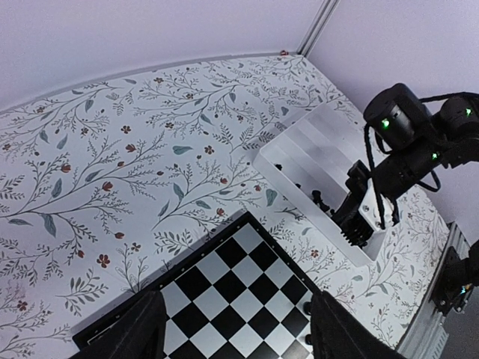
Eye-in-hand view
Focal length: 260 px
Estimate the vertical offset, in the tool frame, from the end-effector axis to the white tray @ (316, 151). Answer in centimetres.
7.9 cm down.
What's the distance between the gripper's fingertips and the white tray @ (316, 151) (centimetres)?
43.5 cm.
